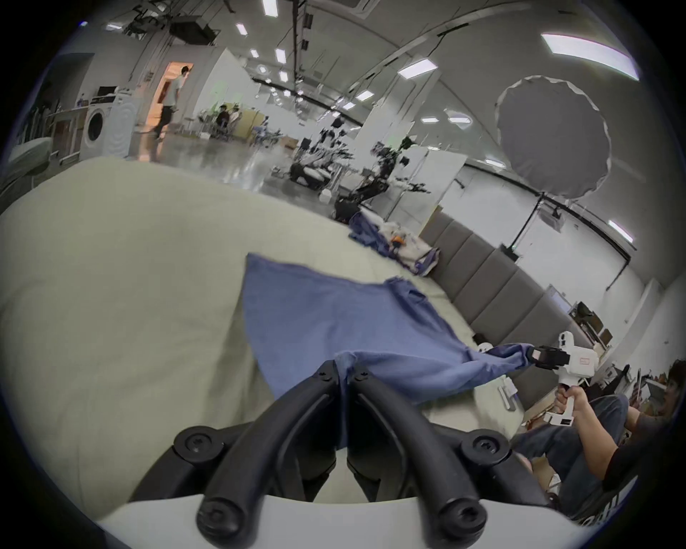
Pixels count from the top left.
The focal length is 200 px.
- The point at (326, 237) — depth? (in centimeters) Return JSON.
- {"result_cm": 79.8}
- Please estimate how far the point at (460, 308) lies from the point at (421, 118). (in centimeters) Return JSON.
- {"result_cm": 803.3}
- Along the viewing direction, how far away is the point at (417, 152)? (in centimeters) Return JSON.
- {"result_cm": 319.3}
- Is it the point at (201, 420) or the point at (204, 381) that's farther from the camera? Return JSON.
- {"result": "point at (204, 381)"}
